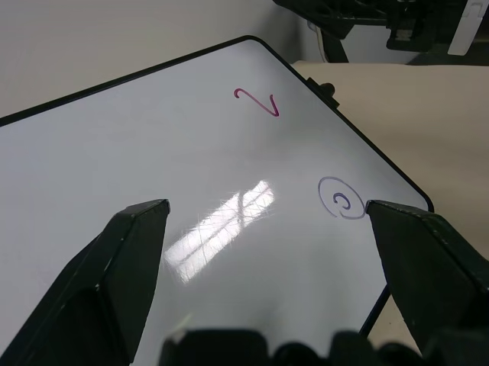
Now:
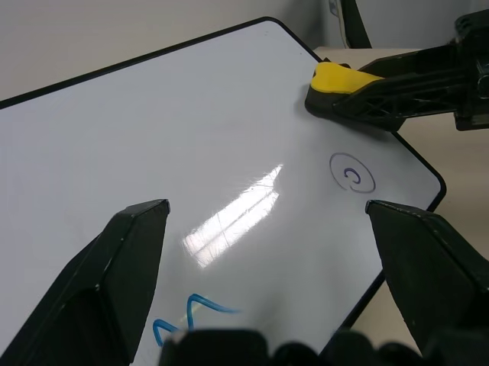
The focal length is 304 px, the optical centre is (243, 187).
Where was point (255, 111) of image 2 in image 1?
[240, 135]
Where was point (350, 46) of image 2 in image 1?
[328, 60]
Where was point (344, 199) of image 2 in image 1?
[335, 226]
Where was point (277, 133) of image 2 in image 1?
[264, 158]
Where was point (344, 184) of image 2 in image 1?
[334, 210]
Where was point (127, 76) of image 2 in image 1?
[102, 100]
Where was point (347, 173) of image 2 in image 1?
[336, 198]
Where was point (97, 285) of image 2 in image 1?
on the gripper
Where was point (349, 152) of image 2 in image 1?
[338, 176]
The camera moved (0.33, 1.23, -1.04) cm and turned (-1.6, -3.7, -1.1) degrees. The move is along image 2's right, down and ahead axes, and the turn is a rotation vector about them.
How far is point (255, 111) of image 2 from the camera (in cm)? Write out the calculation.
Match in image 1: (240, 135)
Lens distortion: small
Without the rotation = (240, 135) rotated by (1.6, 3.7, 1.1) degrees = (261, 126)
Parallax in y = 126 - 111 = 15 px
Pixels from centre = 126 - 187 = -61 px
Depth = (focal length × move down - pixels from centre × move ahead) / parallax = (304 × 1.23 - (-61) × (-1.04)) / 15 = (373.92 - 63.44) / 15 = 310.48 / 15 = 20.7 cm
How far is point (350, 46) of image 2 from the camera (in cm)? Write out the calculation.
Match in image 1: (328, 60)
Lens distortion: small
Without the rotation = (328, 60) rotated by (1.6, 3.7, 1.1) degrees = (353, 49)
Parallax in x = 353 - 350 = 3 px, too small to triangulate
Depth by eye ≈ 73.0 cm
